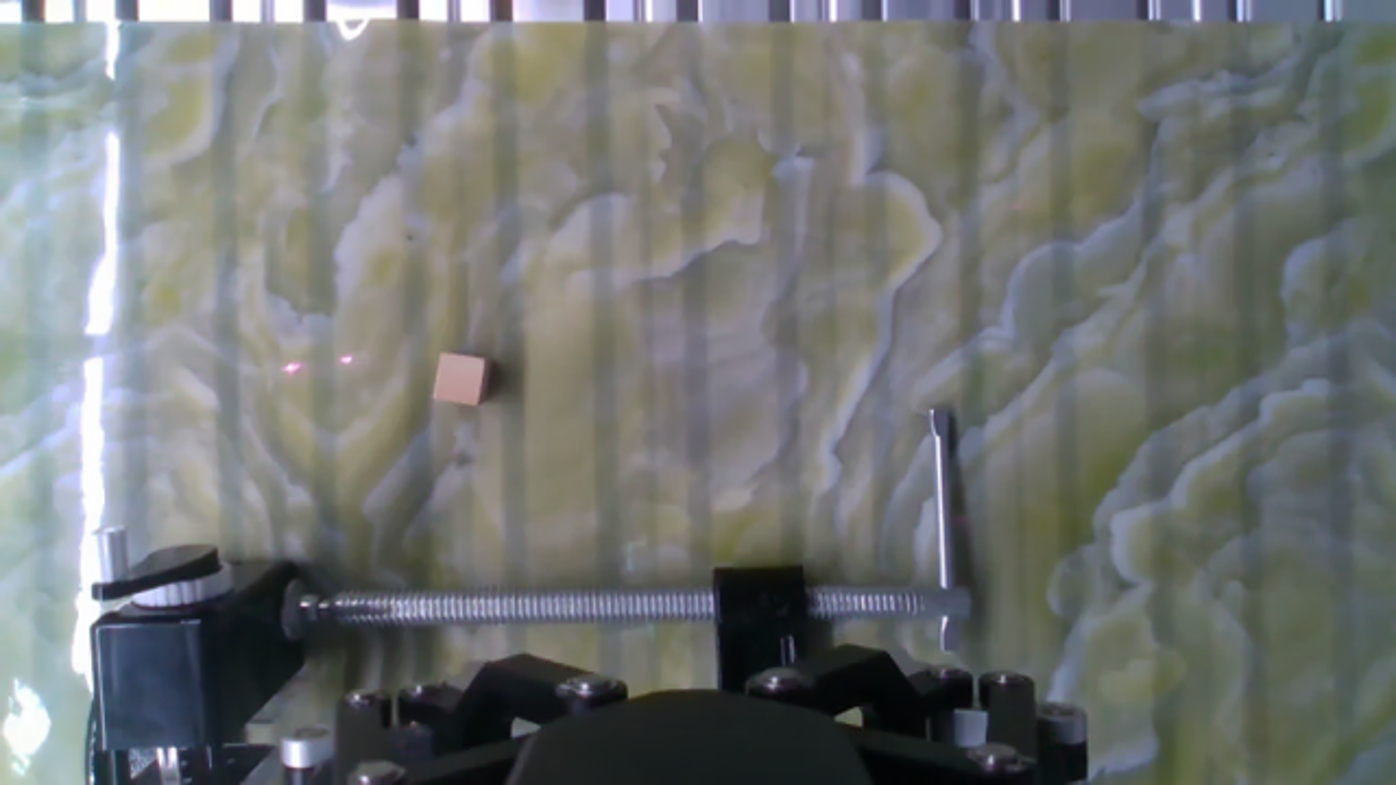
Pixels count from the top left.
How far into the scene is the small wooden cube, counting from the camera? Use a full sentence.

The camera's distance to the small wooden cube comes out to 15.2in.

